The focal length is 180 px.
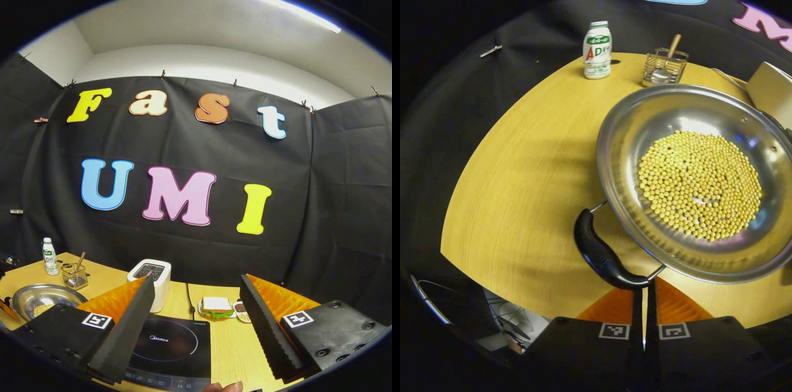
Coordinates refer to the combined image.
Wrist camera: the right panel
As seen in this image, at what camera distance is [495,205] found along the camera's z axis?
21.5 centimetres

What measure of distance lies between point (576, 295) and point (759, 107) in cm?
56.3

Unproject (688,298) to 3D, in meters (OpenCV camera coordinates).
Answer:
(0.054, 0.077, 0.083)

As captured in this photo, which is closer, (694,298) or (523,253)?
(694,298)

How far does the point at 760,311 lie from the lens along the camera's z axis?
0.102m

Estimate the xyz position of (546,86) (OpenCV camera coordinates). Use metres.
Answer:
(-0.143, -0.293, 0.337)

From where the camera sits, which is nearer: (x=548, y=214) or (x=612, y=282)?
(x=612, y=282)

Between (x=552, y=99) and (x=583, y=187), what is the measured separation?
0.246 meters

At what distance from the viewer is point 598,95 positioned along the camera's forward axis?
0.294m

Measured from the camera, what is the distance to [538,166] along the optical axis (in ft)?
0.761

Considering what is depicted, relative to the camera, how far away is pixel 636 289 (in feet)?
0.343

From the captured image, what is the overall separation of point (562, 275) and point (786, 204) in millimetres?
295

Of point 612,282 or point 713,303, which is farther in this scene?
point 713,303

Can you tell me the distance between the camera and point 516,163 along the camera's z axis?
23.9 cm

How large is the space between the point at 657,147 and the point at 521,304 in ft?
0.917

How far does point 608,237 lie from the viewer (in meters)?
0.183

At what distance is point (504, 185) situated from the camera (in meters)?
0.226
